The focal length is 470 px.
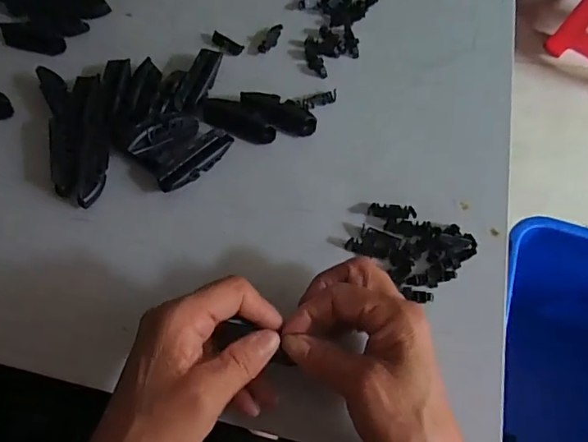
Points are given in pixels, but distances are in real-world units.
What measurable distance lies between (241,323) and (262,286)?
0.253 ft

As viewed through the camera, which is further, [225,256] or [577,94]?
[577,94]

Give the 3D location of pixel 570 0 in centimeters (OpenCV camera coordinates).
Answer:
(71.6, -57.2, 126.6)

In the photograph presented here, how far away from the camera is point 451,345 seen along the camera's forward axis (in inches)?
13.18

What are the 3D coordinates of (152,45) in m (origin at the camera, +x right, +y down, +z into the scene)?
(-0.139, -0.171, 0.452)

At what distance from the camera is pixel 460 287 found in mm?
348

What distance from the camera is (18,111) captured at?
1.357ft

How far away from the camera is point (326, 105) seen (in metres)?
0.42

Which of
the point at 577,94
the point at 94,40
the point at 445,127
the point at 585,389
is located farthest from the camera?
the point at 577,94

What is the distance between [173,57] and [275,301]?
0.26m

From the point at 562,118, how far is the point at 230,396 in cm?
114.7

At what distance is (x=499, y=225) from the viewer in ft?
1.22

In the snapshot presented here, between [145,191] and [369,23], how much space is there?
10.53 inches

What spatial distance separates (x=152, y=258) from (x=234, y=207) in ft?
0.26

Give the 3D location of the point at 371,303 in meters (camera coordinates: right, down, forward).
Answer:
(0.042, 0.045, 0.259)

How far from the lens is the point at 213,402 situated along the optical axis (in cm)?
22.7

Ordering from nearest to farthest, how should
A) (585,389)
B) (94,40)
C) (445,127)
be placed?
(445,127) < (94,40) < (585,389)

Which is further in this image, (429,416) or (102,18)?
(102,18)

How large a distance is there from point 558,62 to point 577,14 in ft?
0.37

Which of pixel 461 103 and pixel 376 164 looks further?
pixel 461 103

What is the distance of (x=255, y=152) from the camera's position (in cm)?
39.6

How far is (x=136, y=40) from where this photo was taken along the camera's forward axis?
45.4 centimetres

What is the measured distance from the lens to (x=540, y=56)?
3.946 ft
